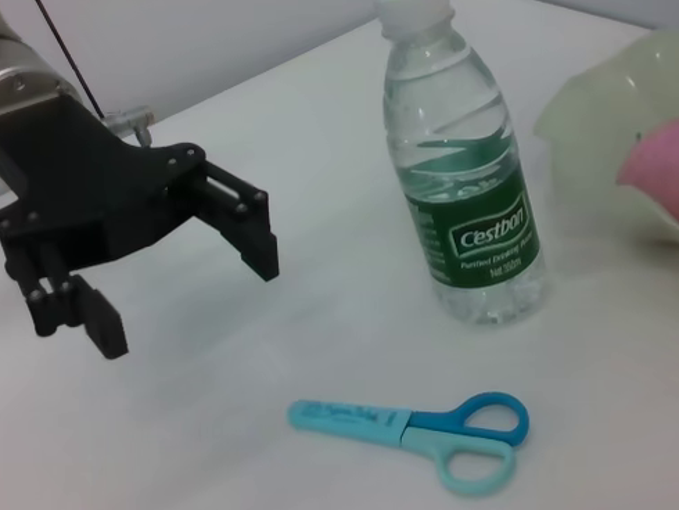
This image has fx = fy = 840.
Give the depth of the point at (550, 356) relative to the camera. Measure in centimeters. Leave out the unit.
40.4

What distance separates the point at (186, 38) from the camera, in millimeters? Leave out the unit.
820

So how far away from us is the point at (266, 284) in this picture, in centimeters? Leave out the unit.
53.4

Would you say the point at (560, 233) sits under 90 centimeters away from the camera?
Yes

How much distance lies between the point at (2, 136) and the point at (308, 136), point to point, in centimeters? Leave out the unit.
34.9

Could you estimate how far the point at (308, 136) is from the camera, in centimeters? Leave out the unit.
69.6

